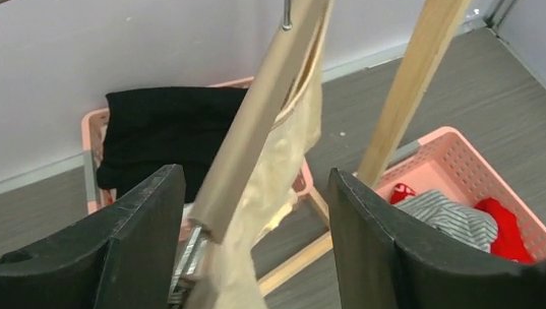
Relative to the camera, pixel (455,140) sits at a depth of 664 millimetres.
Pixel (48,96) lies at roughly 585 millimetres from the camera.
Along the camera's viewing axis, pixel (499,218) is 618 millimetres out.
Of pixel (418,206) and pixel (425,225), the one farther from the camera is pixel (418,206).
